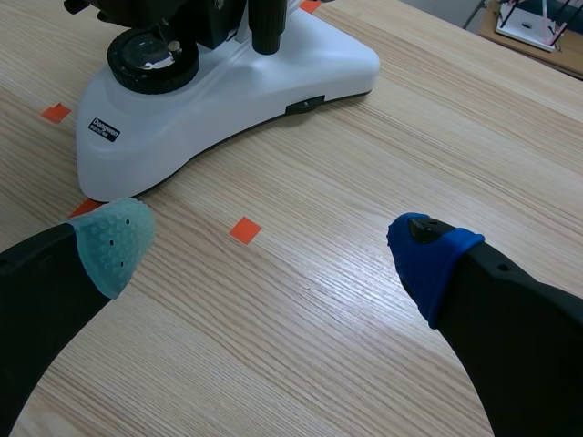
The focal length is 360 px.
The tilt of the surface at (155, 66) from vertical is 85 deg.
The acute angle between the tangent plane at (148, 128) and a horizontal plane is 25 deg.
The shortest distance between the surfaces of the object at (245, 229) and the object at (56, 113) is 20 centimeters.
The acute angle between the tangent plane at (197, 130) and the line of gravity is 5 deg.
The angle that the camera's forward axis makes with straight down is 27 deg.
